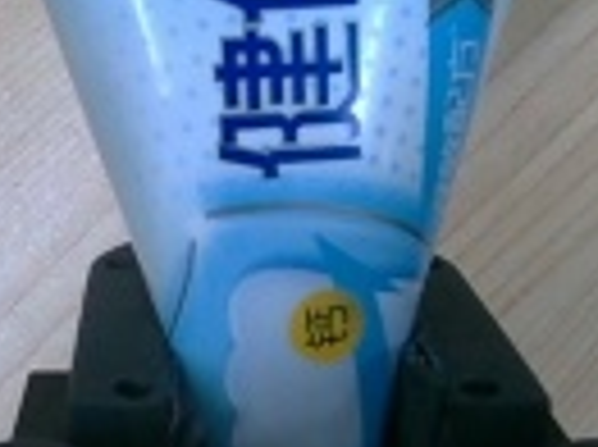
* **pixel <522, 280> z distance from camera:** 0.222 m
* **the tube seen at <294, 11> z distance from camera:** 0.078 m
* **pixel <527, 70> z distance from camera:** 0.223 m
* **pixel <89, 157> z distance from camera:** 0.217 m
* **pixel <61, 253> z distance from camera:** 0.216 m
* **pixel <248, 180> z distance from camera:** 0.081 m
